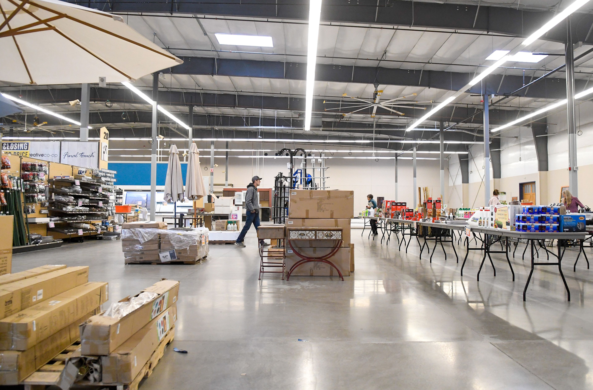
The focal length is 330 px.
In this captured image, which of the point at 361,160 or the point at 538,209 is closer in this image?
the point at 538,209

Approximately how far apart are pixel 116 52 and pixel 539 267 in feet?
22.2

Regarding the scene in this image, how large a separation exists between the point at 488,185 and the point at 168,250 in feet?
36.4

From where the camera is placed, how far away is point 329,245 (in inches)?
190

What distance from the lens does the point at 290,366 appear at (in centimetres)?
208

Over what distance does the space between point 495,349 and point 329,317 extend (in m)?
1.31

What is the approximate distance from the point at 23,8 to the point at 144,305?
84.6 inches

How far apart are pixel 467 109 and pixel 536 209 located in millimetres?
12638

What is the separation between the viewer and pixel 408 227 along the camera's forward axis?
43.6 ft

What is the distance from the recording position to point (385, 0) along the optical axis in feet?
23.9

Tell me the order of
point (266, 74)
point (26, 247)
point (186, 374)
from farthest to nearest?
1. point (266, 74)
2. point (26, 247)
3. point (186, 374)

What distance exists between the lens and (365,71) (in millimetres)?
10812

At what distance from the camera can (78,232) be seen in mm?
9086

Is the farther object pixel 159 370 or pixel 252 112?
pixel 252 112

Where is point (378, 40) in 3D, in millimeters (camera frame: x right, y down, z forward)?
(2212, -4171, 8984)

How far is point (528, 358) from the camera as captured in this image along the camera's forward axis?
2.20 metres

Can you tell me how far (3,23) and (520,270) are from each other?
6.78 m

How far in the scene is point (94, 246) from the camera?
8359 millimetres

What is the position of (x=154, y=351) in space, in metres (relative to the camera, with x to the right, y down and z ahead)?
(-0.85, 0.94, 2.00)

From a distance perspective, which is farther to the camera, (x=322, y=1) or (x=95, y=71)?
(x=322, y=1)

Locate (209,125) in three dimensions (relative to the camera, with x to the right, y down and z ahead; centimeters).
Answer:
(-477, -382, 1833)

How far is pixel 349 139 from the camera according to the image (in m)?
20.6

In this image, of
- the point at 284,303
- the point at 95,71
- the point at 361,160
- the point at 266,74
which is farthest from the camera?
the point at 361,160
